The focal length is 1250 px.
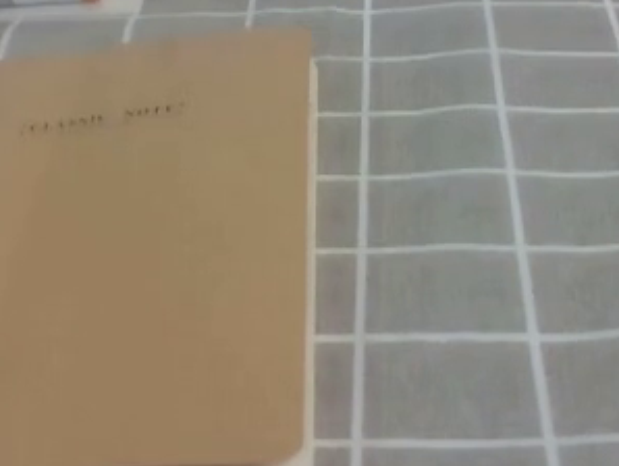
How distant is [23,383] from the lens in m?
0.333

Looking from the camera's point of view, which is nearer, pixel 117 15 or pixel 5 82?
pixel 5 82

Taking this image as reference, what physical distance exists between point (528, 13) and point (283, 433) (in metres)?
0.251

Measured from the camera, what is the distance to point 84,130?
1.408 ft

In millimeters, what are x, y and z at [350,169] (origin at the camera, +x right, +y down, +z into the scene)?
(14, -21, 419)

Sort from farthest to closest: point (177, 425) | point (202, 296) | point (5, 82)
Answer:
1. point (5, 82)
2. point (202, 296)
3. point (177, 425)

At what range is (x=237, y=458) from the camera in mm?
305

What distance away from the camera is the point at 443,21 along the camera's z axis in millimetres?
496

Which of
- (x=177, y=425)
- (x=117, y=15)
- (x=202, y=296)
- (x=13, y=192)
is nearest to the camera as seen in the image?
(x=177, y=425)

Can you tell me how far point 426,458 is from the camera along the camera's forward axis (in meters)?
0.316

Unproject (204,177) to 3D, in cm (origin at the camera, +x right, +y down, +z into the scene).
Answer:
(-3.3, -1.8, 39.8)

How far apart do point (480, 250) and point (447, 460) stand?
0.277 ft

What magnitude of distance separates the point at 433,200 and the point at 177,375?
115 millimetres

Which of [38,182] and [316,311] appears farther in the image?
[38,182]

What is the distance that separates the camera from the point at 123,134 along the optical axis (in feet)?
1.393

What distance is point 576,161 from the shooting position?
16.30 inches

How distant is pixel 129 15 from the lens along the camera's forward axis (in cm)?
51.8

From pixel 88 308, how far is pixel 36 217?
5.2cm

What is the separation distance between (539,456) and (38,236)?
16.5 cm

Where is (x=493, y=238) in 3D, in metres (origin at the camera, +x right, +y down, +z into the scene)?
(0.056, 0.002, 0.384)

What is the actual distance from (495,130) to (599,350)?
0.368ft

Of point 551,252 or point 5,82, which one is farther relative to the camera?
point 5,82

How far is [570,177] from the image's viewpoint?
0.407m
